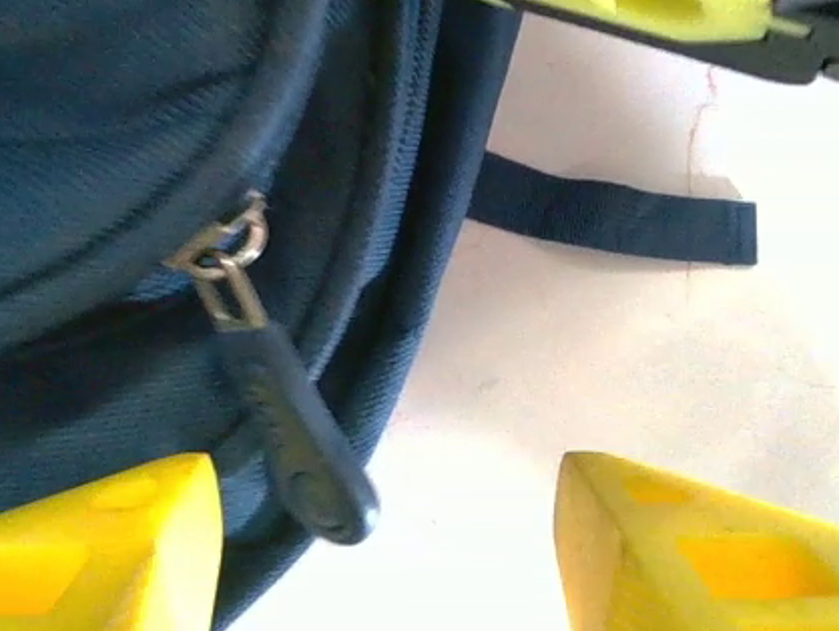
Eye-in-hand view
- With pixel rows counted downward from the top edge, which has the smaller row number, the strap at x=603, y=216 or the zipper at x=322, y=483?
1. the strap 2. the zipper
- 1
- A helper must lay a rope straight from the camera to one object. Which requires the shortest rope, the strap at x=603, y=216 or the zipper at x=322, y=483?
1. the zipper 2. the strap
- 1
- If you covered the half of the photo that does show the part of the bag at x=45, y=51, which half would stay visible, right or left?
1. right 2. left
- 1
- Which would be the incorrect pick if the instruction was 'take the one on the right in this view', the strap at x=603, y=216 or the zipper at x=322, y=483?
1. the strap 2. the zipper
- 2
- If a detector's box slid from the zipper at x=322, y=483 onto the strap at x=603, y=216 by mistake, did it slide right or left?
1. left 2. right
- 2
